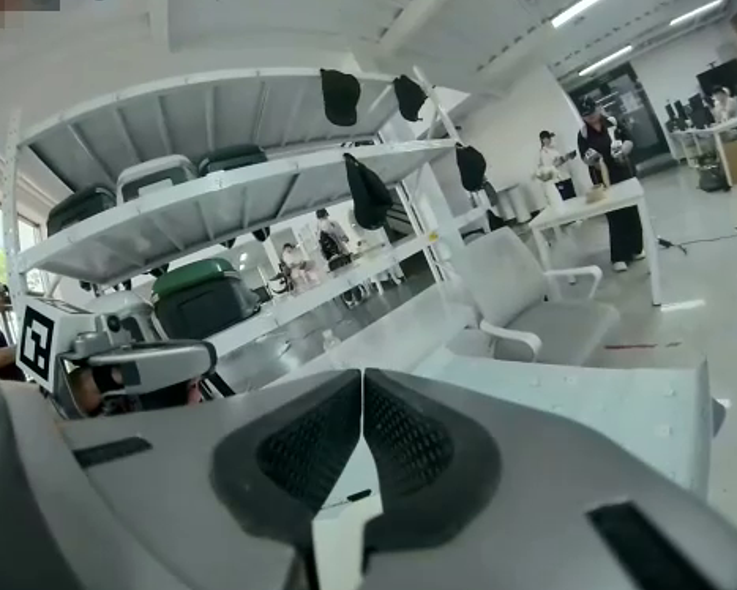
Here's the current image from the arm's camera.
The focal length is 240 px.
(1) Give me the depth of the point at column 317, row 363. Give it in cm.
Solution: 117.8
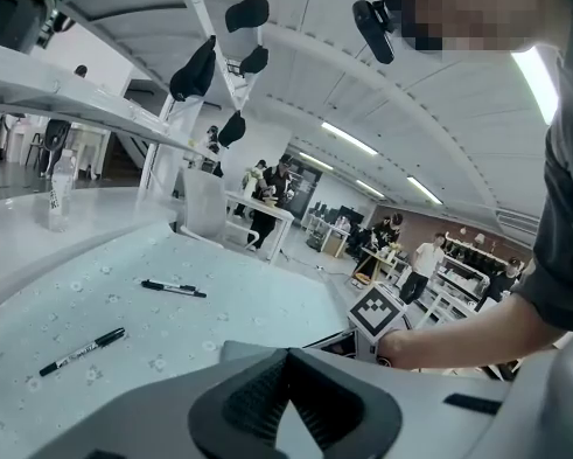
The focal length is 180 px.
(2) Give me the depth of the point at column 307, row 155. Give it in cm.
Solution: 450.5
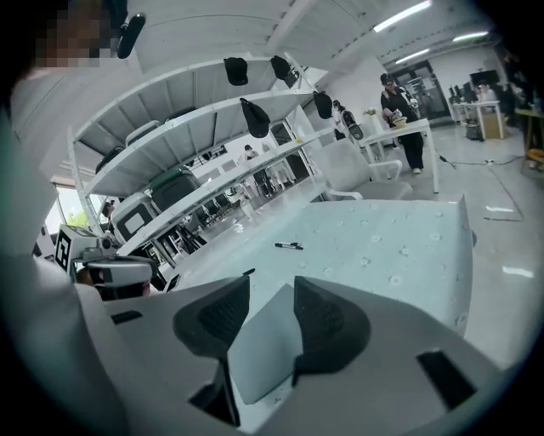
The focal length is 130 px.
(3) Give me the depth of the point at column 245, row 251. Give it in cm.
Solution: 56.8
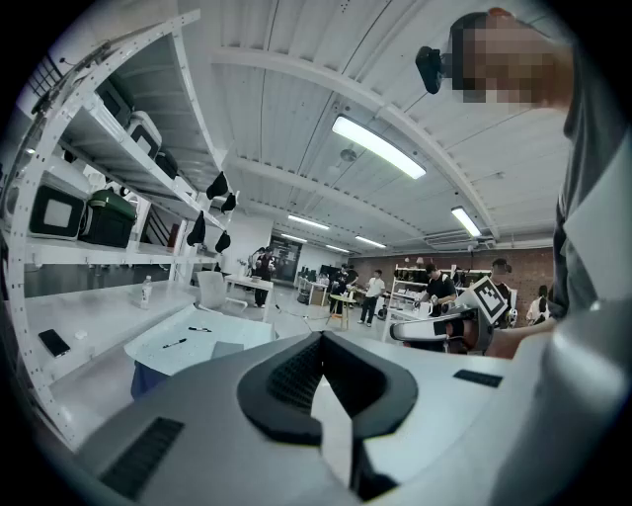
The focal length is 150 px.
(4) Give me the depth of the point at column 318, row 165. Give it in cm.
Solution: 229.4
